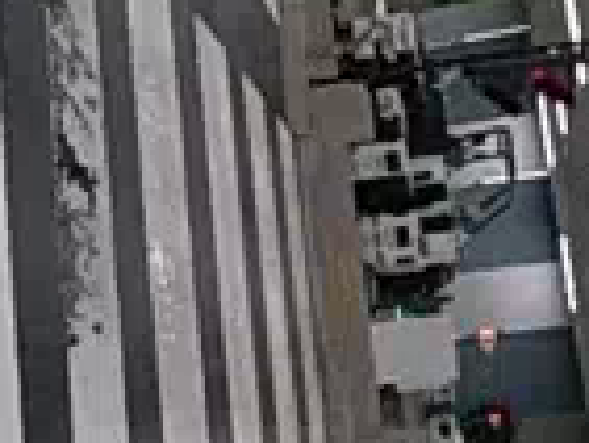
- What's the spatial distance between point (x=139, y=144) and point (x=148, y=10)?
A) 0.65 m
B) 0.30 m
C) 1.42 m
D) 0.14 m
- A
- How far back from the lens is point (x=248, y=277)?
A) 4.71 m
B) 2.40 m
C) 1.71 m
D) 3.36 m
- A
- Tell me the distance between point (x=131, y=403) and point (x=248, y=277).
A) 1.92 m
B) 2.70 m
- A
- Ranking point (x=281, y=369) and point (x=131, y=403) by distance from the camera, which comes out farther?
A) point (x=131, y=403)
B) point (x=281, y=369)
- B
